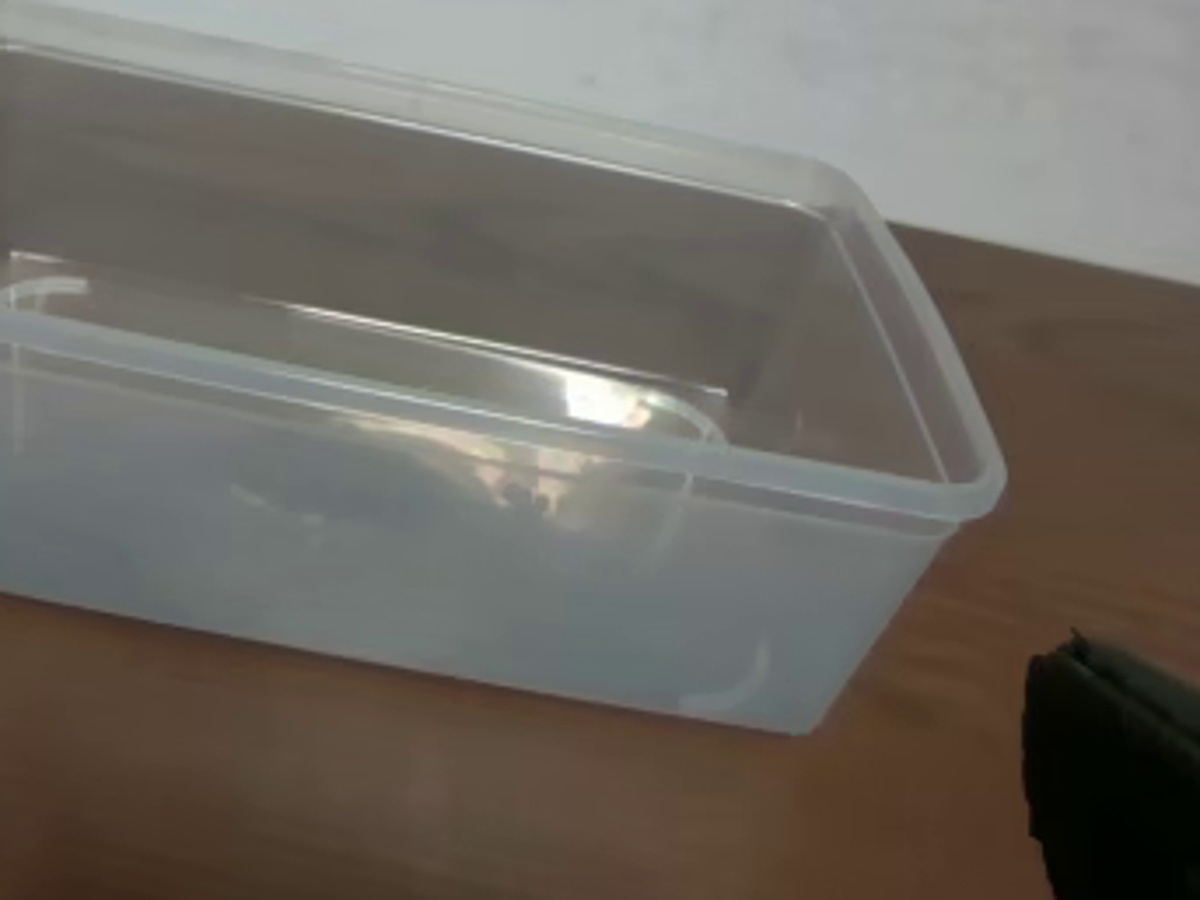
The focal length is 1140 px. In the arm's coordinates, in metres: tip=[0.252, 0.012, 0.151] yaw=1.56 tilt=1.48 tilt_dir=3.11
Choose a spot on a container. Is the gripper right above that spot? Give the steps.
Container: at (288, 442)
Going straight down, the gripper lands: below the picture
Gap right in the picture ≈ -0.022 m
Gap up in the picture ≈ 0.140 m
Picture right, in the arm's axes = (cos(yaw), sin(yaw)) = (cos(1.56), sin(1.56)) = (0.011, 1.000)
Picture up, in the arm's axes = (-sin(yaw), cos(yaw)) = (-1.000, 0.011)
Move = gap right * picture right + gap up * picture up = -0.022 * (0.011, 1.000) + 0.140 * (-1.000, 0.011) = (-0.140, -0.020) m
New position = tip + move = (0.252, 0.012) + (-0.140, -0.020) = (0.112, -0.008) m
Distance to move = sqrt((-0.140)^2 + (-0.020)^2) = 0.141 m
Lined up (within 0.02 m)? 0.141 >= 0.02, so no
